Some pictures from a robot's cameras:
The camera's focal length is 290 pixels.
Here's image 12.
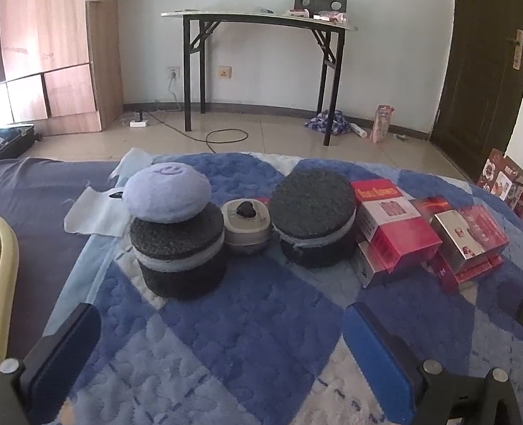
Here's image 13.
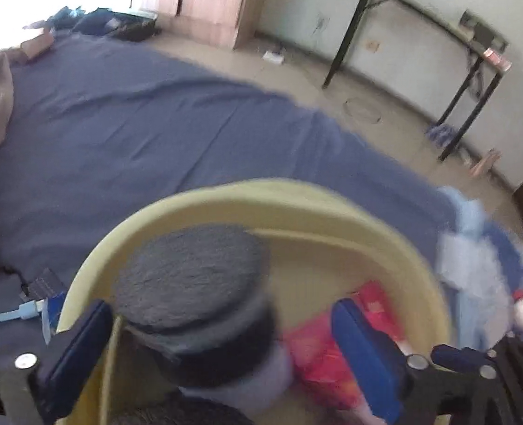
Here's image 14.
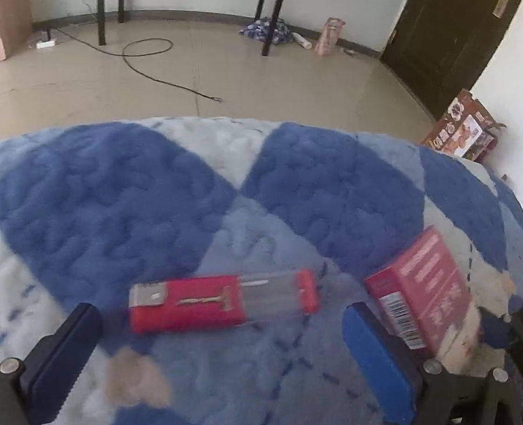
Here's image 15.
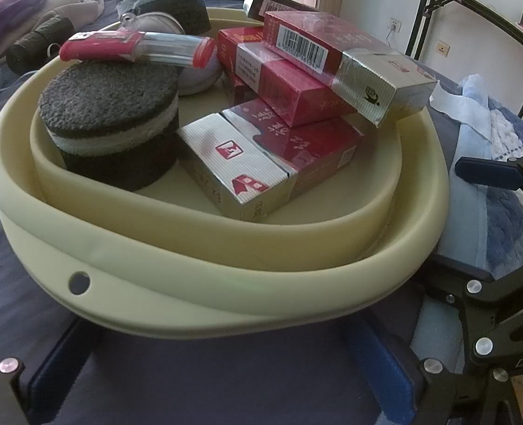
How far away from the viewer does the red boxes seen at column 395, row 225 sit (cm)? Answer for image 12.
22.8
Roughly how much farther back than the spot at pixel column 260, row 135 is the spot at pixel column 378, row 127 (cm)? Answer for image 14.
107.3
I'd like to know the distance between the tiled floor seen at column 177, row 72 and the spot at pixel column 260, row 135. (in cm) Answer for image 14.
108.5
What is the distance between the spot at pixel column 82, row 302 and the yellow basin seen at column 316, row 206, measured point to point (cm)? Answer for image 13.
14.7
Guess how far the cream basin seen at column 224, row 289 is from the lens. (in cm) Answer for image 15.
7.1
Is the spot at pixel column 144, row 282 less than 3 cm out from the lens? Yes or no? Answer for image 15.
no
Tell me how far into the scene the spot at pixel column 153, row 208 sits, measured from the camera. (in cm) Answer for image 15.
8.7
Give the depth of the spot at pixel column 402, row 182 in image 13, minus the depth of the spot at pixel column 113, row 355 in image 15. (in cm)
20.3
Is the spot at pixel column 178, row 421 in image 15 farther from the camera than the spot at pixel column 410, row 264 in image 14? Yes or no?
no
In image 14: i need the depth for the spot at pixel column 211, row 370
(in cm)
10.4
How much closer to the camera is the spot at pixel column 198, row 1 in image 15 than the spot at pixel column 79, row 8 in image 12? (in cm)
87.3
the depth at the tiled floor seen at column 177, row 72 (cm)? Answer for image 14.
105.3
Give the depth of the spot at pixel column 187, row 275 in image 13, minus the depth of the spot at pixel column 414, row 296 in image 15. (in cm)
-2.1
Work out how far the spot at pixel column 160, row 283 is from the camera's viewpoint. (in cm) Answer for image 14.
11.0
